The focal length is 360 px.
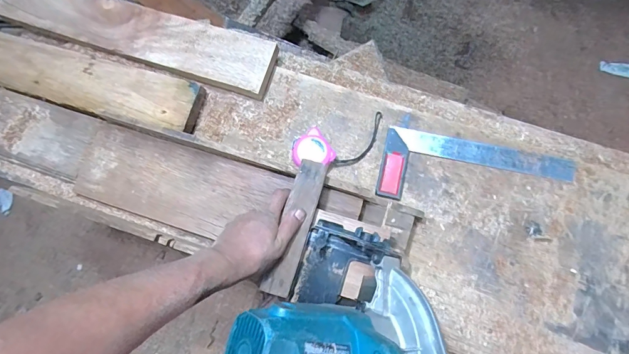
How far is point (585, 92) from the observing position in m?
1.450

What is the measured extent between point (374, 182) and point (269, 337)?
1.195ft

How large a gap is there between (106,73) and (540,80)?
158.3 cm

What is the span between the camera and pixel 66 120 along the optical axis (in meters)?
0.616

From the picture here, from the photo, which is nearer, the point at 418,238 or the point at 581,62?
the point at 418,238

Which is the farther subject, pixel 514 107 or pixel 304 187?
pixel 514 107

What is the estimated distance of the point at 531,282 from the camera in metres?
0.560

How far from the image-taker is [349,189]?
537 millimetres

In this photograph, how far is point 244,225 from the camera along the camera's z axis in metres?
0.475

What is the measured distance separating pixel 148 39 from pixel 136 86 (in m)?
0.102

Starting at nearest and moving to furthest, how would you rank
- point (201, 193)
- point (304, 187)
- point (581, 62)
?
point (304, 187)
point (201, 193)
point (581, 62)

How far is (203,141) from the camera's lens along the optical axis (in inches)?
21.80

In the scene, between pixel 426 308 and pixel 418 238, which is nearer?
pixel 426 308

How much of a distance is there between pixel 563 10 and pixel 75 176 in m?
1.832

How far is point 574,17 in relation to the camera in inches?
58.86

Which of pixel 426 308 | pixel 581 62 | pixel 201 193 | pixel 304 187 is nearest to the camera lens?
pixel 426 308

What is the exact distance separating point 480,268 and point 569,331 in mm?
148

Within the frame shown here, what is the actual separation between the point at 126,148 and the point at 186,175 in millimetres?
118

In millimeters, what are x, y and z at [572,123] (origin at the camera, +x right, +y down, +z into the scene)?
(1036, -212, 1453)

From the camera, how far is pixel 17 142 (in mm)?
618

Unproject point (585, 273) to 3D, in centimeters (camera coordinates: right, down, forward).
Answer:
(41.6, 14.8, 55.6)

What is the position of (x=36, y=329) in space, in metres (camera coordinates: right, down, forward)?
(-0.214, 0.117, 0.278)

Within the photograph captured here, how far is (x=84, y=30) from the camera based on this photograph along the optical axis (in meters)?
0.722
